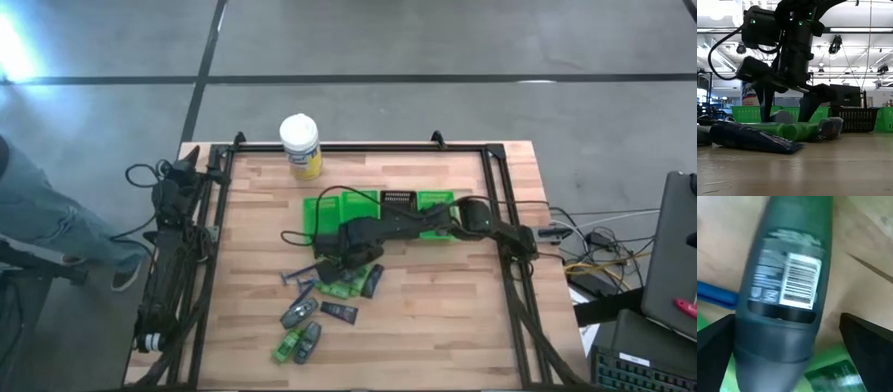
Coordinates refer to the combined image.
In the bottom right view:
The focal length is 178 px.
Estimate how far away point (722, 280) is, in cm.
11.9
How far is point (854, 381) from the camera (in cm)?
10.0
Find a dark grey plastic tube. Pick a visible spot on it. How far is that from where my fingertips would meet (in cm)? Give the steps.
Where the fingertips would meet: pixel (792, 323), depth ≈ 10.9 cm
Dark grey plastic tube: pixel (784, 289), depth ≈ 7.4 cm
Ahead = object depth - fingertip depth = 7.4 - 10.9 = -3.5 cm
Right of the fingertips ≈ -0.6 cm
Down from the fingertips ≈ -2.0 cm
Total distance = √(ahead² + right² + down²) = √((-3.5)² + (-0.6)² + (-2.0)²) = 4.1 cm
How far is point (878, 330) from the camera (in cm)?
7.9
